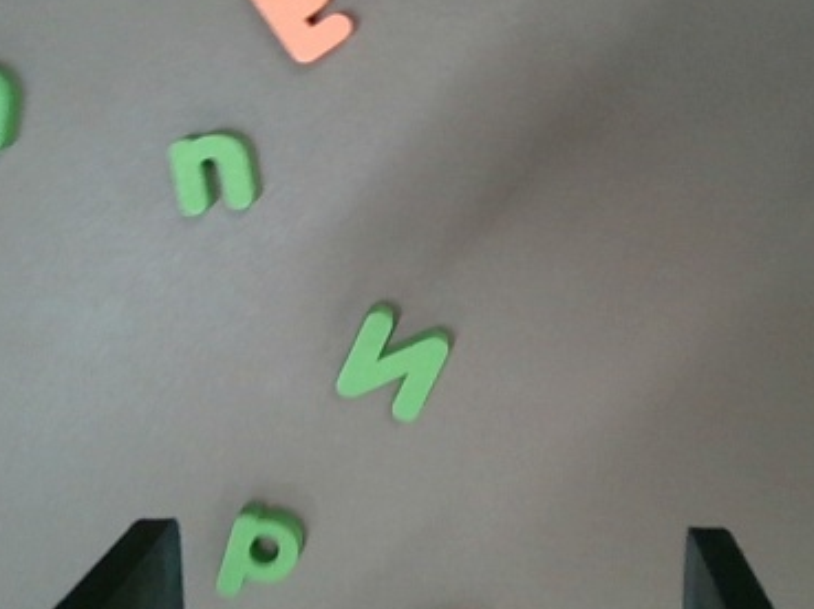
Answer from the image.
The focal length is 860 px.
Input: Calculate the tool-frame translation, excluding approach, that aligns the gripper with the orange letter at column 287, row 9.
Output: left: 50 millimetres / up: 124 millimetres
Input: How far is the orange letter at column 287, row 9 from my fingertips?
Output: 169 millimetres
